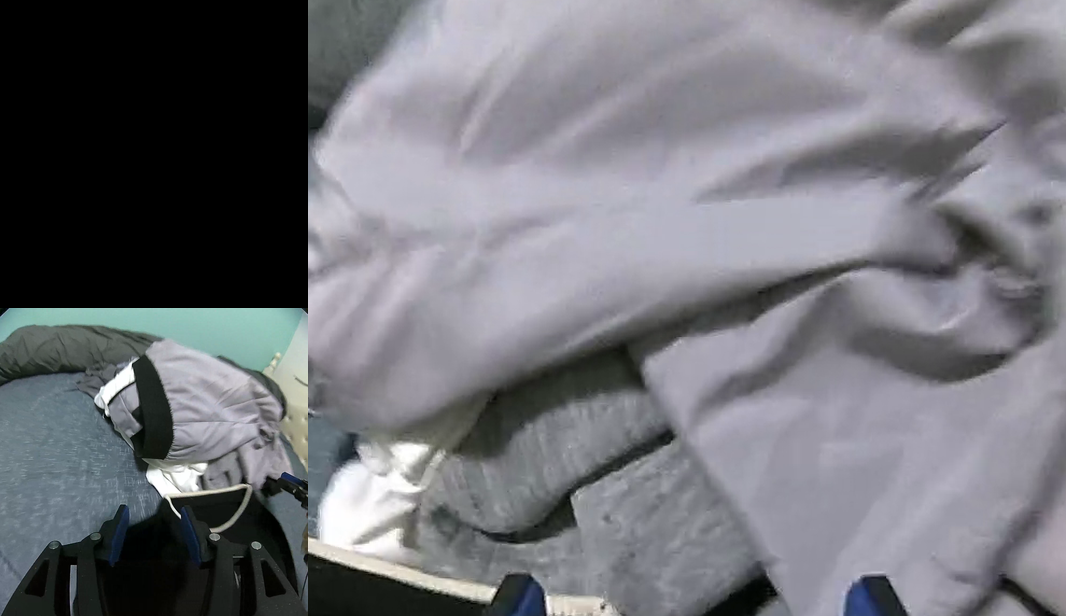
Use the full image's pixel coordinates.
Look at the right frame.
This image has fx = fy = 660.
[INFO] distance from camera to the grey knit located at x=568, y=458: 21.3 cm
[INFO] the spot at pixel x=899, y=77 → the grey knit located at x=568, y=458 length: 16.3 cm
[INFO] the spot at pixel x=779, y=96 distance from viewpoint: 18.6 cm
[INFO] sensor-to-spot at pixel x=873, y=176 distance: 20.2 cm
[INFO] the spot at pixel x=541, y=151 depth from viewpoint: 22.1 cm
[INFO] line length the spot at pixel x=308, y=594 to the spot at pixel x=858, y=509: 19.3 cm
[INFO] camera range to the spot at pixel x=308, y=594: 19.4 cm
